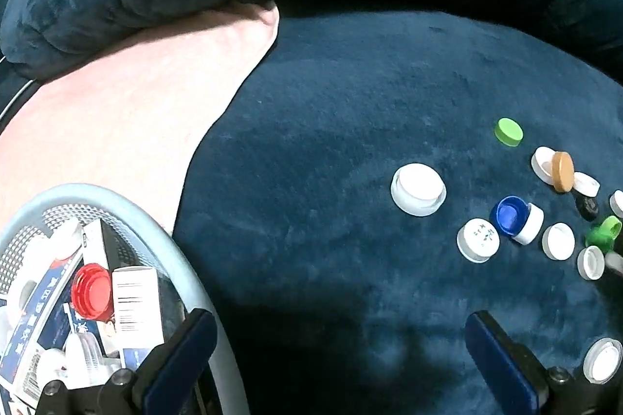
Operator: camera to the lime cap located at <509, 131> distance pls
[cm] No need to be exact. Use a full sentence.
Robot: The lime cap located at <509, 131> lies at roughly 25 cm from the camera.
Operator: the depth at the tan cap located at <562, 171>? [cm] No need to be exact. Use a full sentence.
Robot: In this image, the depth of the tan cap located at <562, 171> is roughly 22 cm.
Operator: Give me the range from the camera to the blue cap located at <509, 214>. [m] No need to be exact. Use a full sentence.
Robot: Along the camera's viewing axis, the blue cap located at <509, 214> is 0.21 m out.
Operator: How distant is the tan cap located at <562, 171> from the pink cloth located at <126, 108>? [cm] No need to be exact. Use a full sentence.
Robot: The tan cap located at <562, 171> lies at a distance from the pink cloth located at <126, 108> of about 46 cm.
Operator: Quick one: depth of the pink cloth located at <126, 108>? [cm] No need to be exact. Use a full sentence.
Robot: From the viewpoint of this photo, the pink cloth located at <126, 108> is 25 cm away.
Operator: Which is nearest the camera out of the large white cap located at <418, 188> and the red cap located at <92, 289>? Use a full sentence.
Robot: The large white cap located at <418, 188> and the red cap located at <92, 289> differ in depth, and the closer of them is the red cap.
